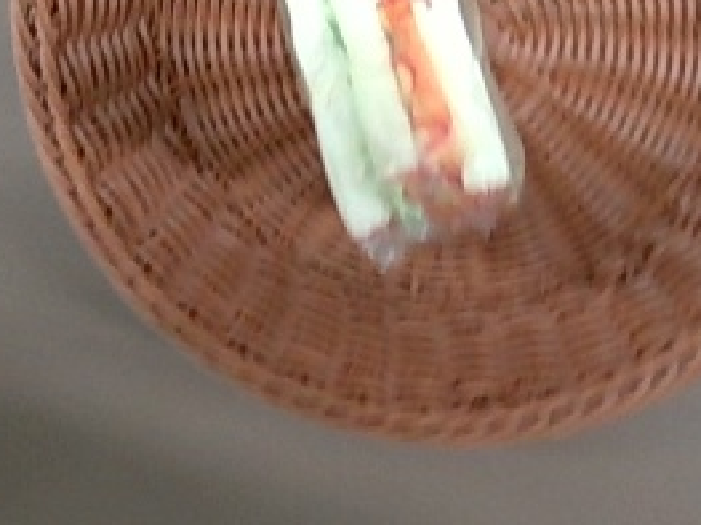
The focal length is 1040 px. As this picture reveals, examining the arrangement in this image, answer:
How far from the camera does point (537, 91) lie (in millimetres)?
372

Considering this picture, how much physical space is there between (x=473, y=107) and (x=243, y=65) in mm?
131

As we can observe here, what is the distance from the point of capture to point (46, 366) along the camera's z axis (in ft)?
1.461

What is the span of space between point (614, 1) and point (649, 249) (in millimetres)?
92

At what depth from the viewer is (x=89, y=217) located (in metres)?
0.363

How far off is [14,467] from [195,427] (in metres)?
0.087

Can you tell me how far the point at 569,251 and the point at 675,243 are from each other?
39 millimetres

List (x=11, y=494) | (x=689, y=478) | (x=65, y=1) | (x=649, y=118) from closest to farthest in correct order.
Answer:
1. (x=65, y=1)
2. (x=649, y=118)
3. (x=689, y=478)
4. (x=11, y=494)

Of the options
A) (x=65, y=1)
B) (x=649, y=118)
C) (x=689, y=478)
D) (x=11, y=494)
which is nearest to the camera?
(x=65, y=1)

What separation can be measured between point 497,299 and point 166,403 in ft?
0.496

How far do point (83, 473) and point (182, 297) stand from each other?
130mm

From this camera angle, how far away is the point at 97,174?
14.38 inches

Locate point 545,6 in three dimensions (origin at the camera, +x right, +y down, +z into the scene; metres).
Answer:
(0.068, -0.090, 0.360)

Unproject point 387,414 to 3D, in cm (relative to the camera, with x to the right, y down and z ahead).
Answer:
(1.4, 5.5, 37.7)

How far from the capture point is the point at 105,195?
36.7 cm

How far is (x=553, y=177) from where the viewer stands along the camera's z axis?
0.383m

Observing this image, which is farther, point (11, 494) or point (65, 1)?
point (11, 494)

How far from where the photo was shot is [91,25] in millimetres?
361

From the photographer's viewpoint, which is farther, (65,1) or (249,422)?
(249,422)

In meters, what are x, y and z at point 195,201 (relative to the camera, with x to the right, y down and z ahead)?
(-0.059, -0.024, 0.395)

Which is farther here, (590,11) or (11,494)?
(11,494)

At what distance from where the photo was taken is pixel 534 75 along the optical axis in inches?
14.56

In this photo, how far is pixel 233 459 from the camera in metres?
0.454
